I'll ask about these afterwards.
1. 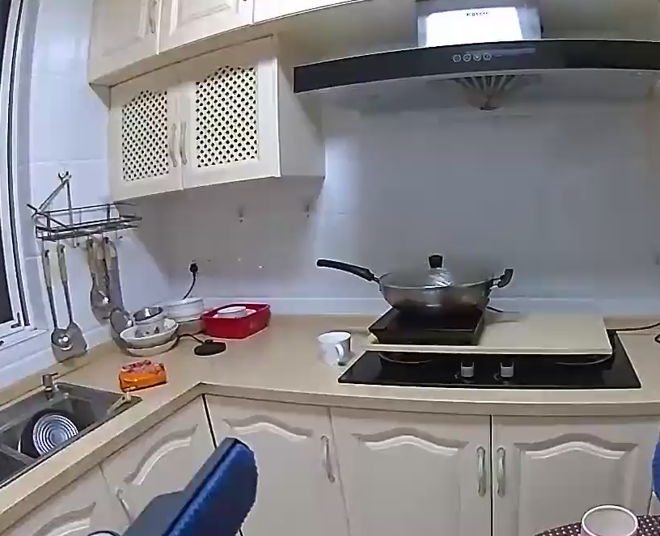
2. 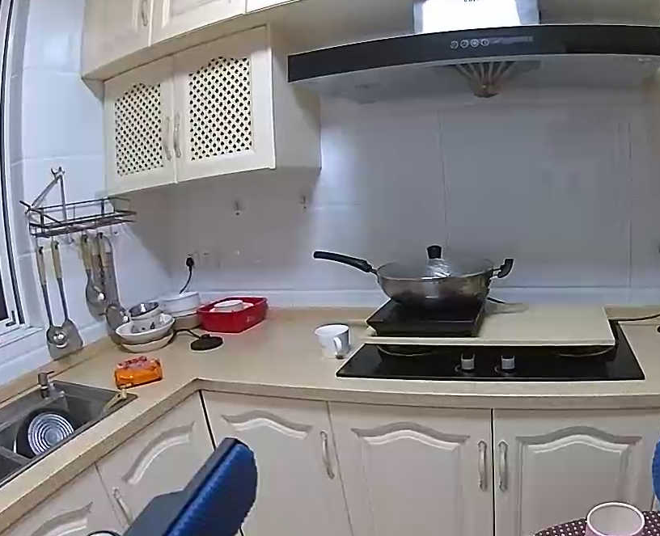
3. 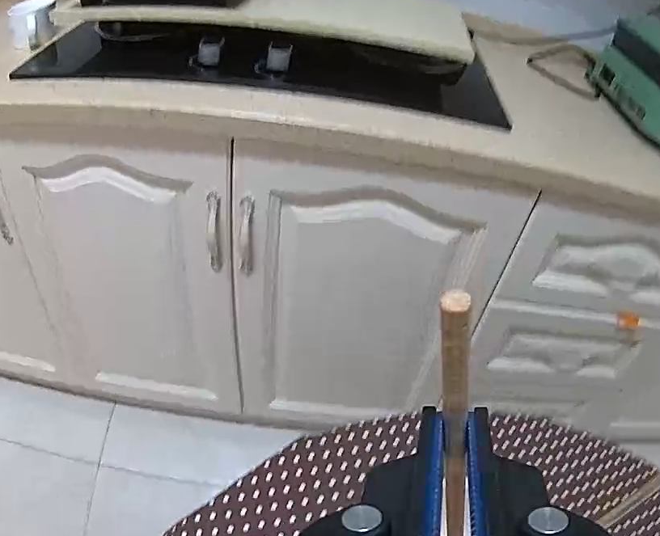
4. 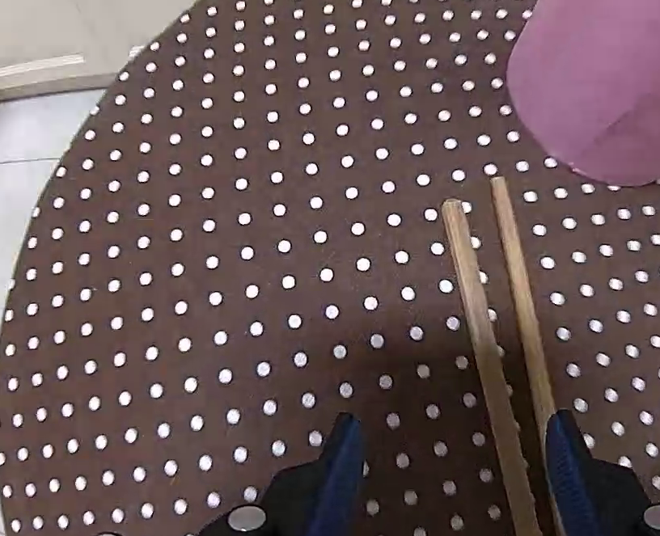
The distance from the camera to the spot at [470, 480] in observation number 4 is 0.4 ft.
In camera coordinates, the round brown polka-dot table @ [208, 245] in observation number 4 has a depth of 0.5 ft.
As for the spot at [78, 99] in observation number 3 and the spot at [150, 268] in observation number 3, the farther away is the spot at [150, 268] in observation number 3.
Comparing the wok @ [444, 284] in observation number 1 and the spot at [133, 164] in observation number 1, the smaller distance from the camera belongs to the wok @ [444, 284] in observation number 1.
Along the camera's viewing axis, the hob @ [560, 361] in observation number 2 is 3.6 ft out.
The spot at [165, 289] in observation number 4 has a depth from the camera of 0.5 ft.
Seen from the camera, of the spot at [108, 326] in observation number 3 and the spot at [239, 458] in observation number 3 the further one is the spot at [239, 458] in observation number 3.
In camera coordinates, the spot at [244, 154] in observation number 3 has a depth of 2.0 ft.
